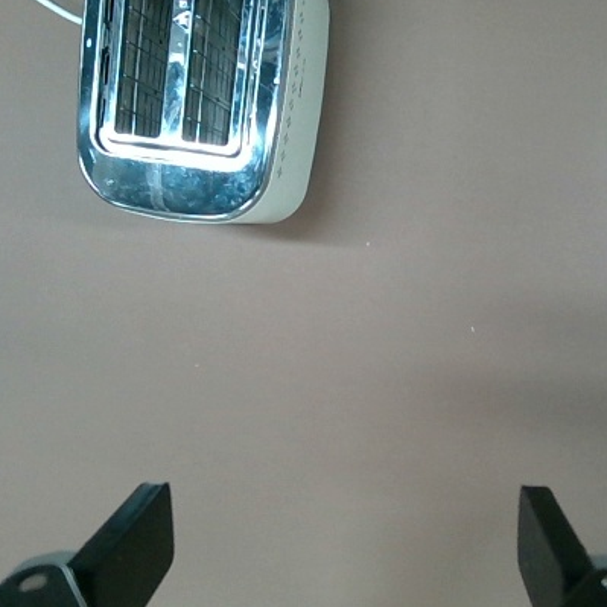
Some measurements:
### By how much, and which way, is the toaster at 206,22 off to the side of the gripper? Roughly is fine.
left by 5 inches

### How far must the jaws travel forward to reach the level of the toaster at 206,22? Roughly is fine.
12 inches

### Report the toaster at 206,22's offset above or below the gripper's aim line in the tool frame. Roughly is fine.
up by 10 inches

